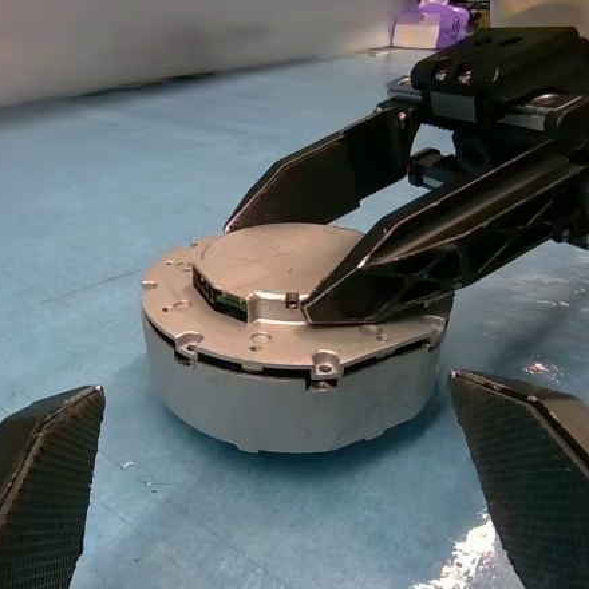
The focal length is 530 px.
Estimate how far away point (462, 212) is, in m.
0.126
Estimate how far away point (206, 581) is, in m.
0.121
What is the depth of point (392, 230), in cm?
12.6
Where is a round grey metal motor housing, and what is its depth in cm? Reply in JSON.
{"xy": [263, 380], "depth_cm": 12.6}
